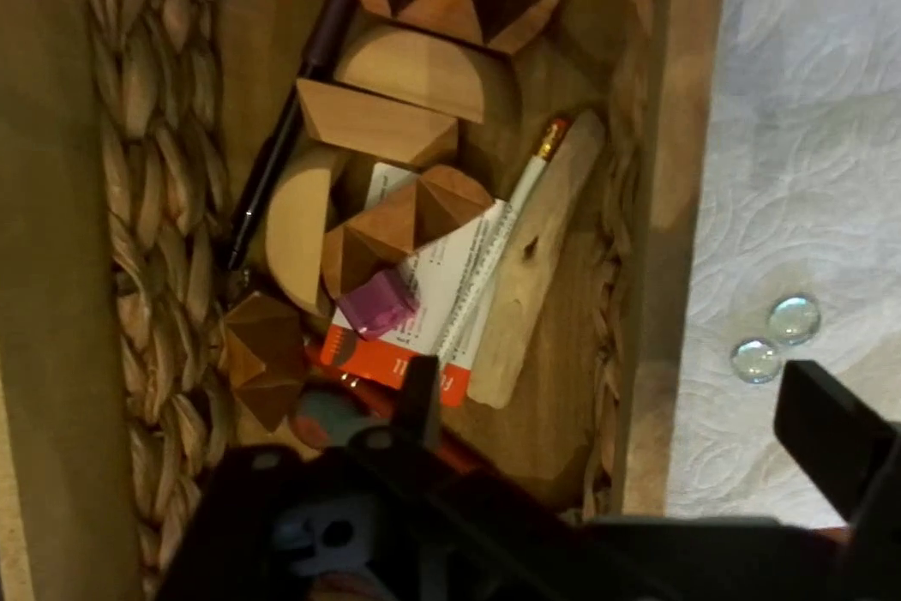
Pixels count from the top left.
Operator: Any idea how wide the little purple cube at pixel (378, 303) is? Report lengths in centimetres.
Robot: 2.9 cm
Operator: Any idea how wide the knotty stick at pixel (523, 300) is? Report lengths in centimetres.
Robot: 2.2 cm
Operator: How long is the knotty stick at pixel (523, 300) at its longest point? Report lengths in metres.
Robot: 0.124 m
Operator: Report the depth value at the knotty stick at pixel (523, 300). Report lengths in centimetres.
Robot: 25.4 cm
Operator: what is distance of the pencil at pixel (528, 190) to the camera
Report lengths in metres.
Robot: 0.246 m
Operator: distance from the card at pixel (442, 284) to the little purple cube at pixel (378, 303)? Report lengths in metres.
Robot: 0.028 m
